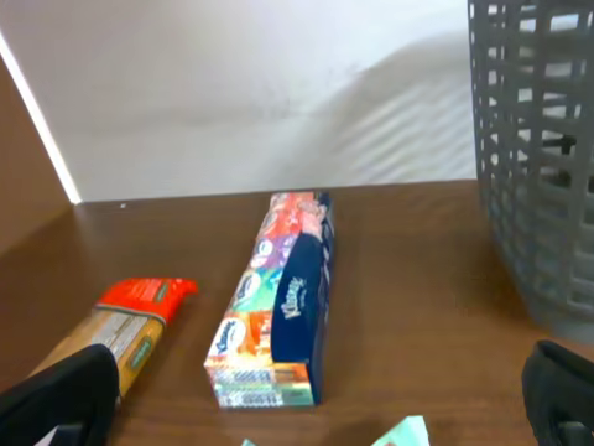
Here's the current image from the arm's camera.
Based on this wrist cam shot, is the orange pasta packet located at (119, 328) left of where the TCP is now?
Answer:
yes
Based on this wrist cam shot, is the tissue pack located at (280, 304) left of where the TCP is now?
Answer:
yes
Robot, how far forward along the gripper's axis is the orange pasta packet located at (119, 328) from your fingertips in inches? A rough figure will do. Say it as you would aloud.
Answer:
eight inches
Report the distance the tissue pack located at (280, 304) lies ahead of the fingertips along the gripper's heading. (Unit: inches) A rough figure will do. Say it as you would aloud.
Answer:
seven inches
